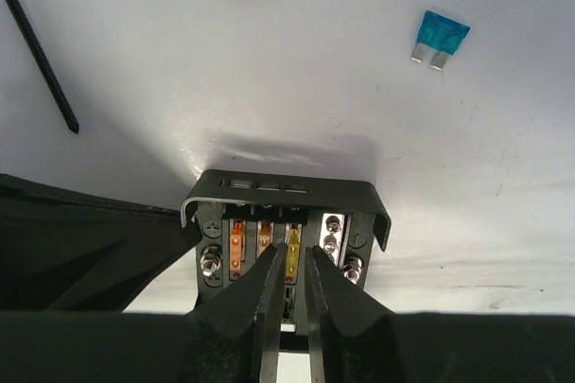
- the thin black rod near (39, 59) forward separation from the gripper tips along the approach axis: 57 millimetres.
- the blue fuse near (443, 34) lateral offset from jaws: 62 millimetres right.
- the blue fuse near (443, 34) depth value: 147 millimetres.
- claw tip to the yellow fuse near (295, 231) distance: 15 millimetres.
